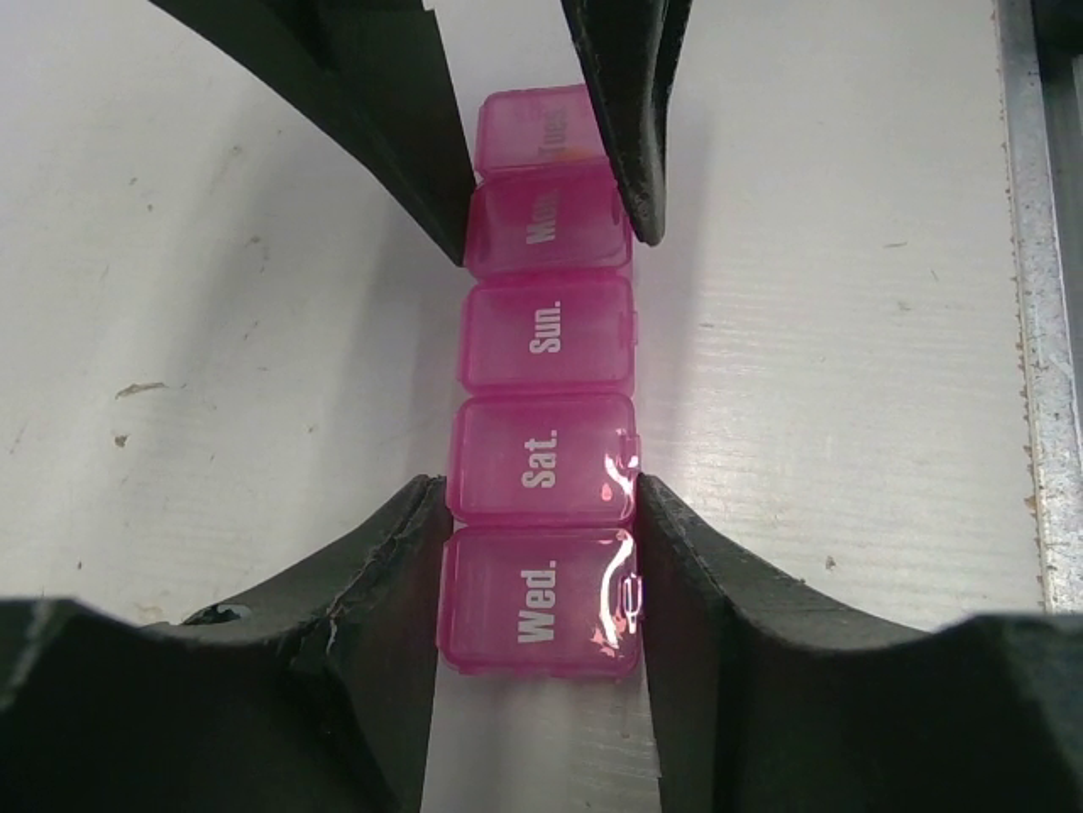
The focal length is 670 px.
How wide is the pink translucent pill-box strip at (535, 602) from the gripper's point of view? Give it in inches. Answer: About 1.0 in.
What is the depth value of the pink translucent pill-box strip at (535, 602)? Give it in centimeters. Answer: 12.7 cm from the camera.
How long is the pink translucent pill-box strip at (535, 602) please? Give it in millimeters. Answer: Around 39 mm long.
